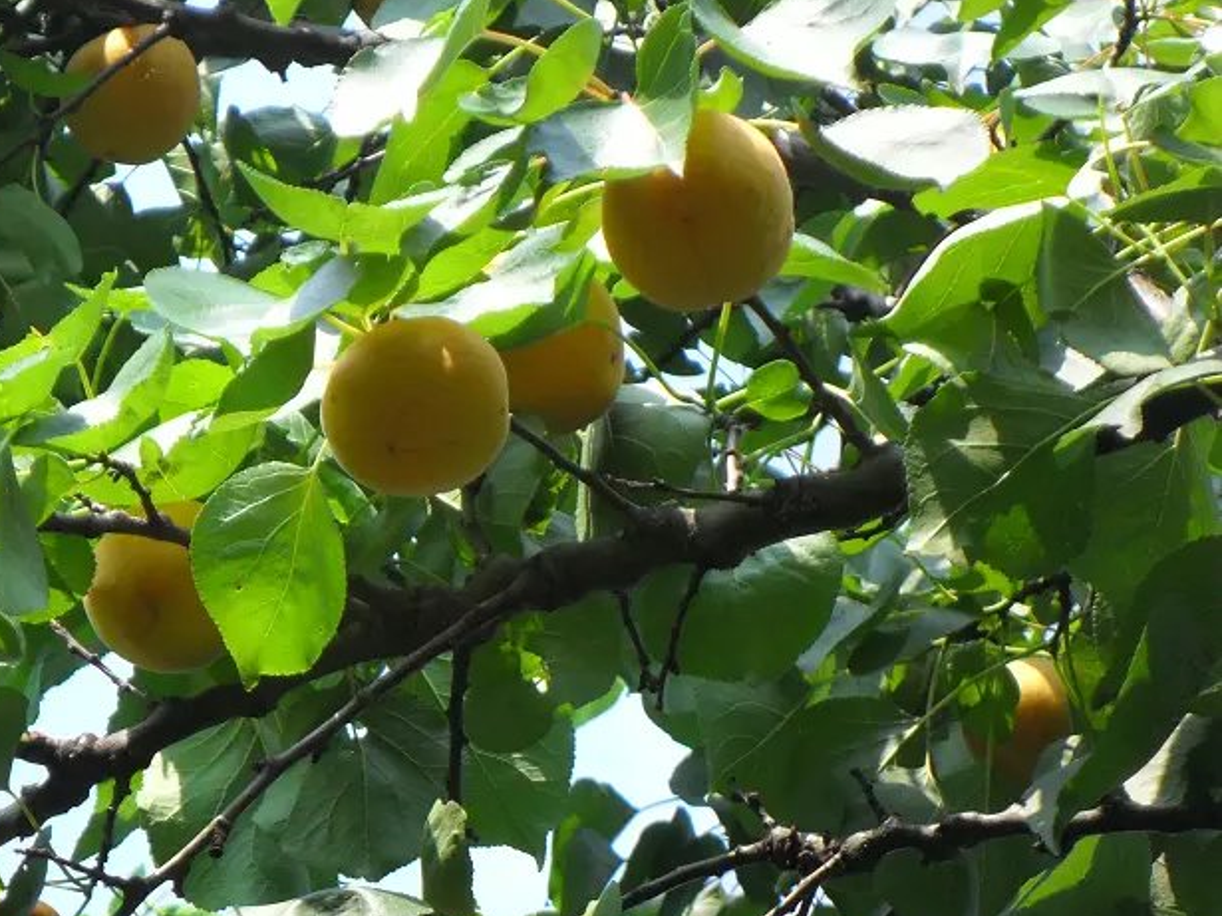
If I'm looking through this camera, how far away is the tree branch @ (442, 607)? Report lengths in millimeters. 940
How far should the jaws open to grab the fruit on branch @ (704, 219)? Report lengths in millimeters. 47
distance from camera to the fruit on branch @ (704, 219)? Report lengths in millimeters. 758
